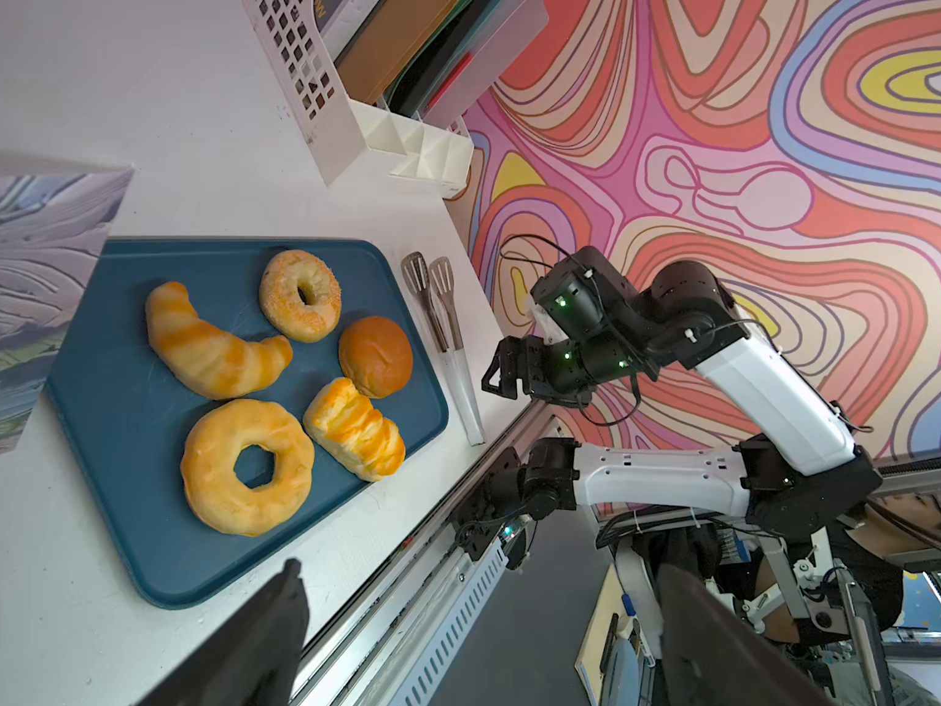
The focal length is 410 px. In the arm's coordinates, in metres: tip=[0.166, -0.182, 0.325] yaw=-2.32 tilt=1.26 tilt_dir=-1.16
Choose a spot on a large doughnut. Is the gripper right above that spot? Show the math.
Large doughnut: at (239, 510)
Going straight down, the gripper lands at: (93, 639)
Gap right in the image: about 0.050 m
Gap up in the image: about 0.080 m
Image right, in the arm's axes = (cos(yaw), sin(yaw)) = (cos(-2.32), sin(-2.32)) = (-0.681, -0.732)
Image up, in the arm's axes = (-sin(yaw), cos(yaw)) = (0.732, -0.681)
Move = gap right * image right + gap up * image up = 0.050 * (-0.681, -0.732) + 0.080 * (0.732, -0.681) = (0.025, -0.091) m
Goal = tip + move = (0.166, -0.182) + (0.025, -0.091) = (0.191, -0.273) m
Length of the move = sqrt(0.025^2 + (-0.091)^2) = 0.094 m
Lined up (within 0.02 m)? 0.094 >= 0.02, so no
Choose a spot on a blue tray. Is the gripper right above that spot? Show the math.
Blue tray: at (129, 413)
Going straight down, the gripper lands at: (93, 639)
Gap right in the image: about -0.035 m, ignoring height (the point only appears right of the landing spot because of the viewpoint)
Gap up in the image: about 0.133 m
Image right, in the arm's axes = (cos(yaw), sin(yaw)) = (cos(-2.32), sin(-2.32)) = (-0.681, -0.732)
Image up, in the arm's axes = (-sin(yaw), cos(yaw)) = (0.732, -0.681)
Move = gap right * image right + gap up * image up = -0.035 * (-0.681, -0.732) + 0.133 * (0.732, -0.681) = (0.121, -0.065) m
Goal = tip + move = (0.166, -0.182) + (0.121, -0.065) = (0.287, -0.247) m
Length of the move = sqrt(0.121^2 + (-0.065)^2) = 0.137 m
Lined up (within 0.02 m)? 0.137 >= 0.02, so no
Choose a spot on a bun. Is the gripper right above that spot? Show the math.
Bun: at (374, 351)
Going straight down, the gripper lands at: (93, 639)
Gap right in the image: about 0.139 m
Gap up in the image: about 0.262 m
Image right, in the arm's axes = (cos(yaw), sin(yaw)) = (cos(-2.32), sin(-2.32)) = (-0.681, -0.732)
Image up, in the arm's axes = (-sin(yaw), cos(yaw)) = (0.732, -0.681)
Move = gap right * image right + gap up * image up = 0.139 * (-0.681, -0.732) + 0.262 * (0.732, -0.681) = (0.097, -0.280) m
Goal = tip + move = (0.166, -0.182) + (0.097, -0.280) = (0.263, -0.462) m
Length of the move = sqrt(0.097^2 + (-0.280)^2) = 0.296 m
Lined up (within 0.02 m)? 0.296 >= 0.02, so no
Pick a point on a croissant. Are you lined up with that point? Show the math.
Croissant: at (219, 364)
Going straight down, the gripper lands at: (93, 639)
Gap right in the image: about -0.001 m
Gap up in the image: about 0.176 m
Image right, in the arm's axes = (cos(yaw), sin(yaw)) = (cos(-2.32), sin(-2.32)) = (-0.681, -0.732)
Image up, in the arm's axes = (-sin(yaw), cos(yaw)) = (0.732, -0.681)
Move = gap right * image right + gap up * image up = -0.001 * (-0.681, -0.732) + 0.176 * (0.732, -0.681) = (0.130, -0.119) m
Goal = tip + move = (0.166, -0.182) + (0.130, -0.119) = (0.296, -0.301) m
Length of the move = sqrt(0.130^2 + (-0.119)^2) = 0.176 m
Lined up (within 0.02 m)? 0.176 >= 0.02, so no
